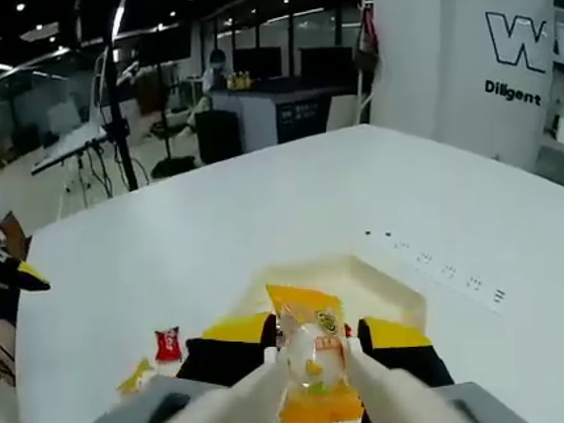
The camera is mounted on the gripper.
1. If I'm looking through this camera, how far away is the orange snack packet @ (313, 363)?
0.12 m
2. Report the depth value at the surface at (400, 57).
2.00 m
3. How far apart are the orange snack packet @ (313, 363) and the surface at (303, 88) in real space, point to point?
2.43 m
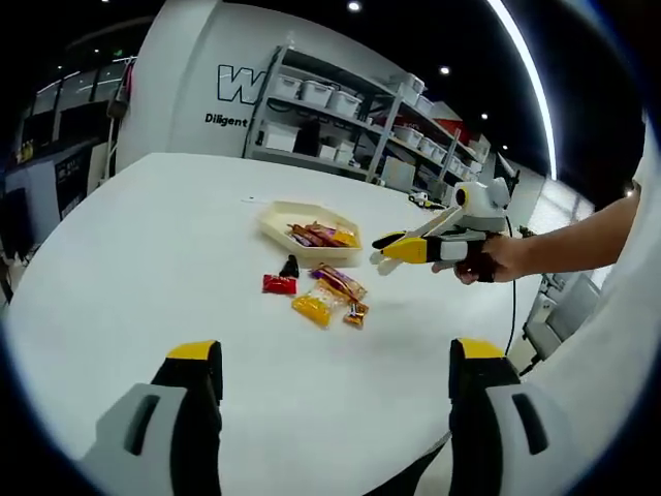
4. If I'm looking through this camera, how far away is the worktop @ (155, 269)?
0.22 m
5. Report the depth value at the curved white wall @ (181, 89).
1.41 m
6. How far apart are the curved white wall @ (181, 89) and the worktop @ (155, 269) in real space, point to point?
2.50 m
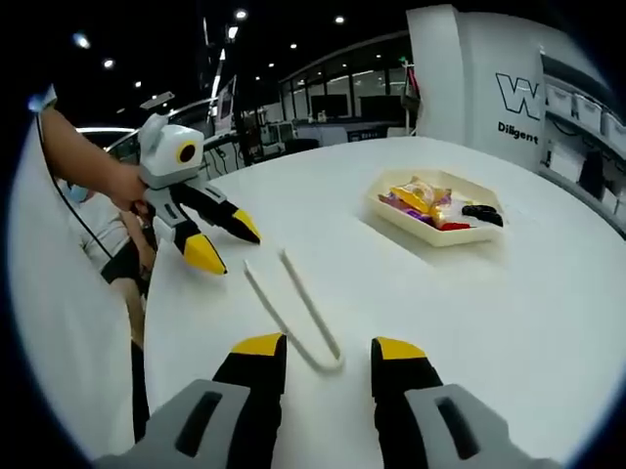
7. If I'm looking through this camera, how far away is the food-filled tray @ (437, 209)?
0.21 m
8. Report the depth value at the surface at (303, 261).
0.22 m
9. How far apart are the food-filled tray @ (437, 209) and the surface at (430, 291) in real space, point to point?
0.10 m
